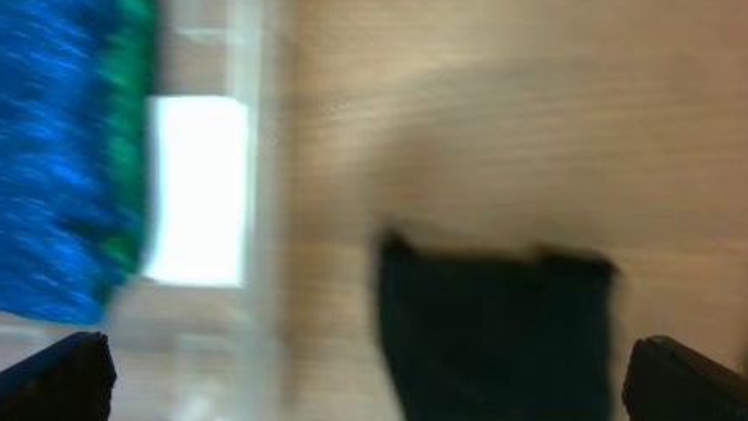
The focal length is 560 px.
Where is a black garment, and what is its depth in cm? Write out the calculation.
Location: (493, 322)
Edge pixels: (384, 353), (606, 353)
Apparent size = 606 - 384 = 222 px
Physical size ≈ 14.1 cm
Depth = focal length · physical size / apparent size = 560 · 14.1 / 222 = 35.6 cm
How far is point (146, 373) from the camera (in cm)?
38.6
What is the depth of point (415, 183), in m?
0.367
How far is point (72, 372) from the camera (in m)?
0.083
